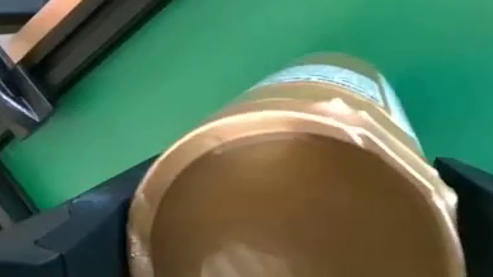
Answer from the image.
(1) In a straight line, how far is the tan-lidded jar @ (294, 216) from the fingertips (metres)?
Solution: Roughly 0.029 m
